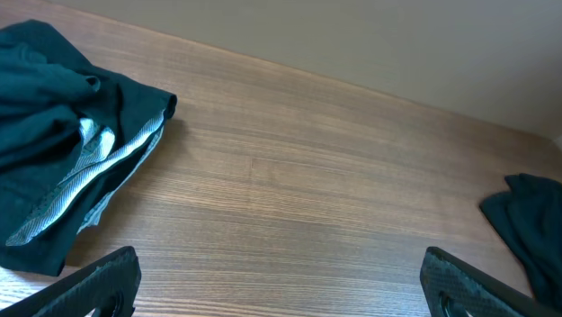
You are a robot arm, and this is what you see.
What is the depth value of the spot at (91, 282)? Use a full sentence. The spot at (91, 282) appears at a camera distance of 7.2 centimeters.
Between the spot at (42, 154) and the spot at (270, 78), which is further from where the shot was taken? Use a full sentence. Between the spot at (270, 78) and the spot at (42, 154), the greater distance from the camera belongs to the spot at (270, 78).
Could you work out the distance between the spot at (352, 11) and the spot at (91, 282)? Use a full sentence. Taking depth into account, the spot at (352, 11) and the spot at (91, 282) are 61.5 centimeters apart.
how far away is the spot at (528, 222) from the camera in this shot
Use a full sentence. Looking through the camera, the spot at (528, 222) is about 58.2 centimeters away.
